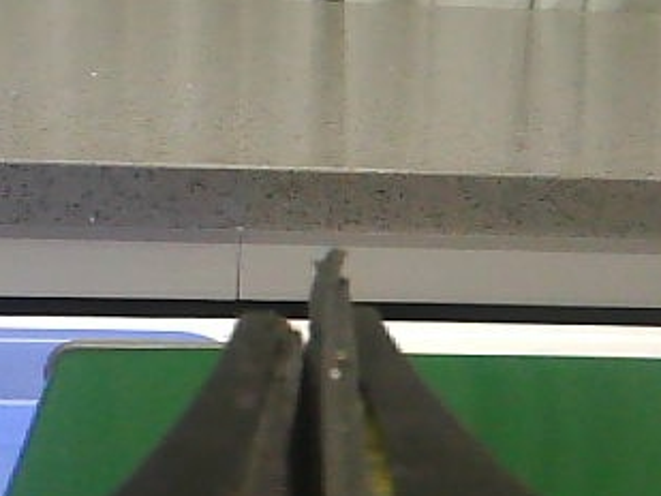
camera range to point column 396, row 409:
0.089 m
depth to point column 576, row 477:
0.375 m
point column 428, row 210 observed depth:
0.591 m
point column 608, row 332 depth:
0.625 m
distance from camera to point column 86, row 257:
0.586 m
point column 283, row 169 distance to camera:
0.574 m
